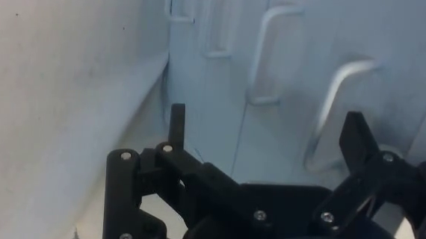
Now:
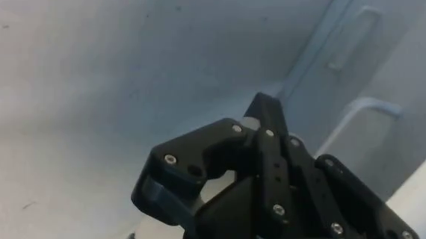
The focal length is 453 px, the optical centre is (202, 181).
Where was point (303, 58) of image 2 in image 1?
[173, 22]
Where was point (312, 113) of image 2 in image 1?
[189, 77]
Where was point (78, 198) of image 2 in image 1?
out of view
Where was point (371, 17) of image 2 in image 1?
out of view
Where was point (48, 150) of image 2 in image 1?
out of view
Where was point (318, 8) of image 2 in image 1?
out of view
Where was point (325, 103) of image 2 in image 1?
[194, 62]
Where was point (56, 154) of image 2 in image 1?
out of view
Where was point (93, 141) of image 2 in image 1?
out of view
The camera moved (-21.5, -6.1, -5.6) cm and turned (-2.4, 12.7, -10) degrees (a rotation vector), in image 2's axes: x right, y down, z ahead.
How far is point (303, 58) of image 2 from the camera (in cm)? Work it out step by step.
In image 1: (173, 22)
Lens distortion: small
Corrected for the turn = (173, 22) rotated by (2.4, -12.7, 10) degrees = (100, -17)
Parallax in x = 100 - 303 = -203 px
Pixels from centre = 100 - 202 = -102 px
Depth = (focal length * move right - pixels from centre * move ahead) / parallax = (453 * (-21.5) - (-102) * (-5.6)) / (-203) = (-9739.5 - 571.2) / (-203) = -10310.7 / (-203) = 50.8 cm
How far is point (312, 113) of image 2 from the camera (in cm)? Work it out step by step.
In image 1: (189, 77)
Lens distortion: small
Corrected for the turn = (189, 77) rotated by (2.4, -12.7, 10) degrees = (107, 44)
Parallax in x = 107 - 312 = -205 px
Pixels from centre = 107 - 202 = -95 px
Depth = (focal length * move right - pixels from centre * move ahead) / parallax = (453 * (-21.5) - (-95) * (-5.6)) / (-205) = (-9739.5 - 532) / (-205) = -10271.5 / (-205) = 50.1 cm
